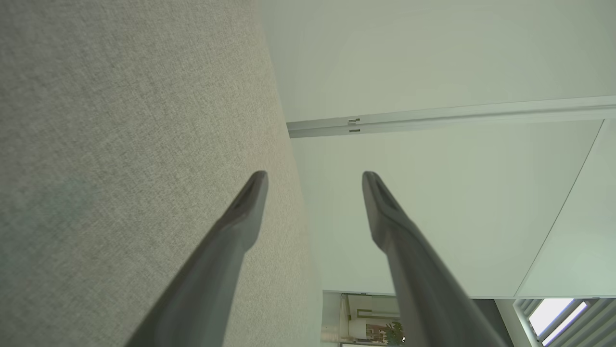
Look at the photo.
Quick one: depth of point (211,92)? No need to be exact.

8 inches.

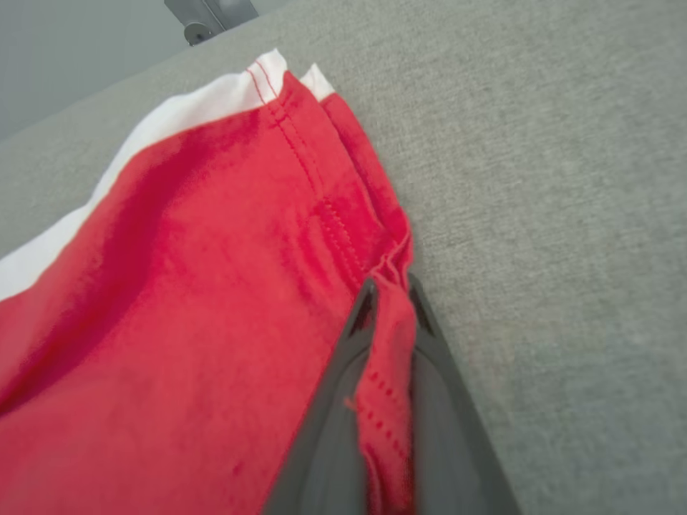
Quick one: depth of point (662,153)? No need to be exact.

4 inches.

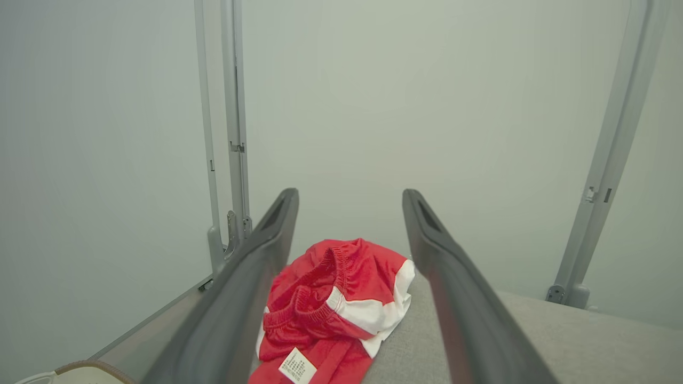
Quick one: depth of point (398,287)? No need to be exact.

15 inches.

